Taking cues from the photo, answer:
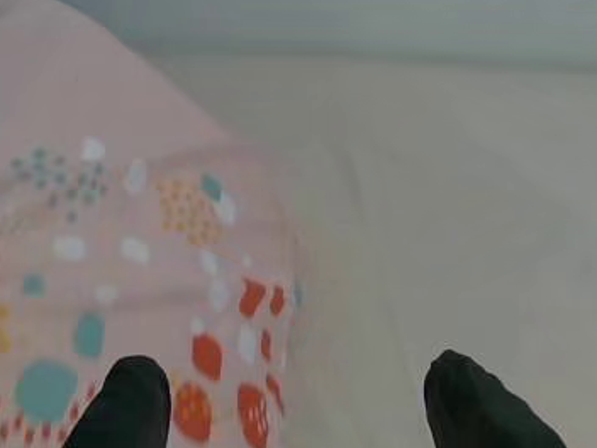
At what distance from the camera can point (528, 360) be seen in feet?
1.872

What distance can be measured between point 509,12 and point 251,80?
33.7cm

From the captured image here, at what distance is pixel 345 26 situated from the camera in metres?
0.917

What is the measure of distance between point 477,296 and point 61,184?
0.387 meters

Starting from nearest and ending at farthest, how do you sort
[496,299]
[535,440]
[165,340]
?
[535,440] < [165,340] < [496,299]

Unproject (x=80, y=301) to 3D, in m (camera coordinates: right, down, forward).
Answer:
(-0.112, 0.040, 0.349)

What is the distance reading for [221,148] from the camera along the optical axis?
54.0cm

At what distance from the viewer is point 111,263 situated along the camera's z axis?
1.251 feet

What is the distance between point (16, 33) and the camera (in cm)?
46.7

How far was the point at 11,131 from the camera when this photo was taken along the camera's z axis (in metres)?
0.394

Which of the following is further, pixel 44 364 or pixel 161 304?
pixel 161 304

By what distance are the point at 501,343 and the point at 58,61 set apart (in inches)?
16.10

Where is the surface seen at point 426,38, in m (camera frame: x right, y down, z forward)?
(0.164, -0.239, 0.929)

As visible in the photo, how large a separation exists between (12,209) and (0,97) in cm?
9.0

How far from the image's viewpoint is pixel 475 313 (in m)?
0.610

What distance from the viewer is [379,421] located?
20.47 inches

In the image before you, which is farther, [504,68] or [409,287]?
[504,68]

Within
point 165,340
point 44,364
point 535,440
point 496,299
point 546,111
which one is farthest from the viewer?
point 546,111

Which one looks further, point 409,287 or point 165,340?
point 409,287

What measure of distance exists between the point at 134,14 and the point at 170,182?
51.2cm

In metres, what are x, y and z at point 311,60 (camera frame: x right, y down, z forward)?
(0.015, -0.211, 0.919)

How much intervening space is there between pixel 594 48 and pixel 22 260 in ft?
2.715

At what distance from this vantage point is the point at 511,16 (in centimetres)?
91.6
